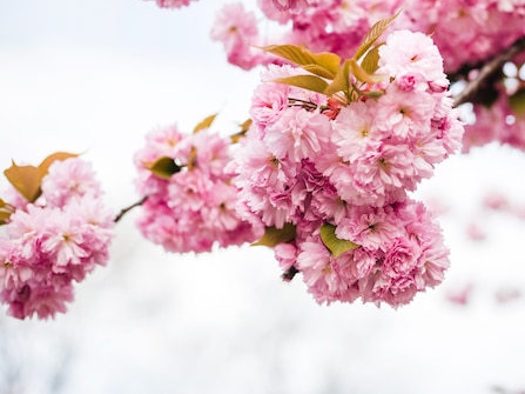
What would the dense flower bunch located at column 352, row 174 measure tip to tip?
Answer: 17.9 centimeters
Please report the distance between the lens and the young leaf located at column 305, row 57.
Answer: 69.8 centimeters
